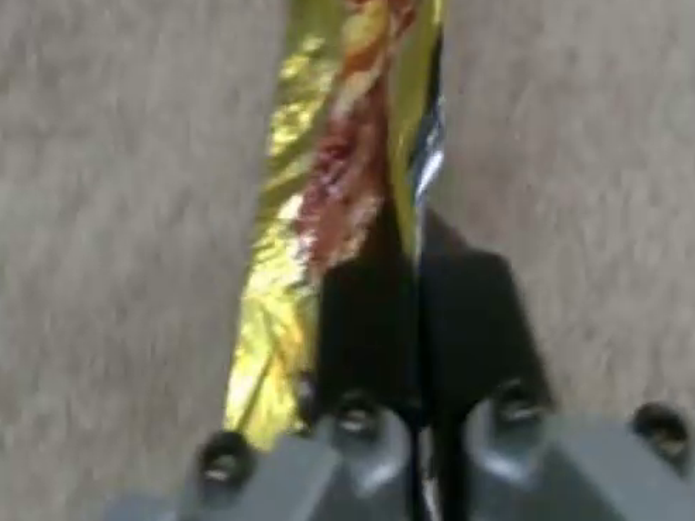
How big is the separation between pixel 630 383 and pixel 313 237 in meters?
0.07

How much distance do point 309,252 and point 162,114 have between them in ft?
0.16

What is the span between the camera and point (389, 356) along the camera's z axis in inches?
4.00

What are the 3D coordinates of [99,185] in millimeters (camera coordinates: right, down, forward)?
(-56, -13, 158)

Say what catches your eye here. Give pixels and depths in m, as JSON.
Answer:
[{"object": "wrapper", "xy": [368, 31], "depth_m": 0.151}]

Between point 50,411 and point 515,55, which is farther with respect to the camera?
point 515,55

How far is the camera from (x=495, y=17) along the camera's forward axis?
0.584 ft

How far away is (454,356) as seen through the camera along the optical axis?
100mm

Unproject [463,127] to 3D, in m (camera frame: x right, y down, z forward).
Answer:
(0.028, -0.024, 0.166)

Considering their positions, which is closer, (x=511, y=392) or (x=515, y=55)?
(x=511, y=392)

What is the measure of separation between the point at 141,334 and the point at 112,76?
0.170 feet

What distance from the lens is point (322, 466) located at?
82mm

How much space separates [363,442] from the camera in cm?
9.1

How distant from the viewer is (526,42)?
0.17 m

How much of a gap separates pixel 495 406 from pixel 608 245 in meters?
0.08

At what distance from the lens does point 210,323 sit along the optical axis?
0.15m

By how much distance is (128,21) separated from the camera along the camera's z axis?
6.85 inches
